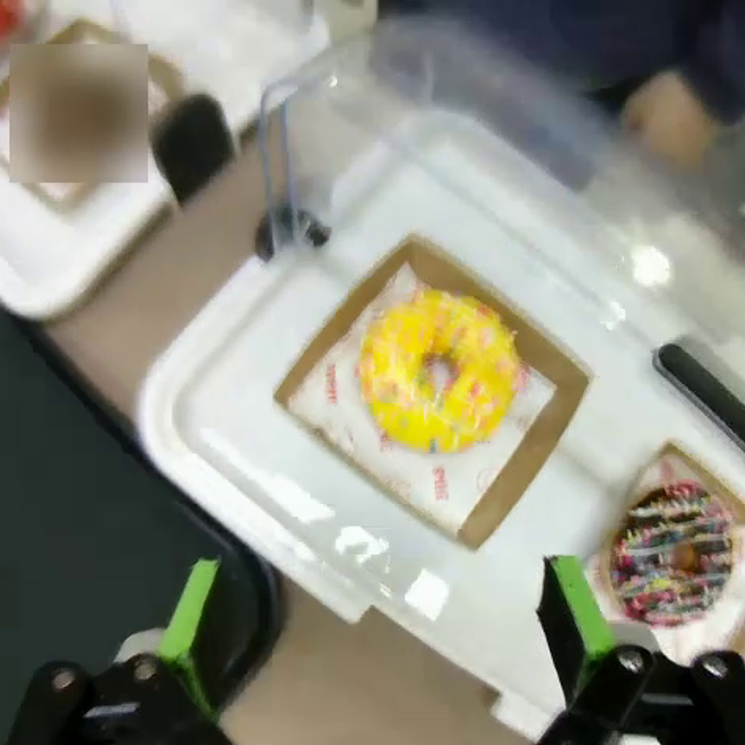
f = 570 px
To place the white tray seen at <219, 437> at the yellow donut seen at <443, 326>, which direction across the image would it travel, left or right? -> right
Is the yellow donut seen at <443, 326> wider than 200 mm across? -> no
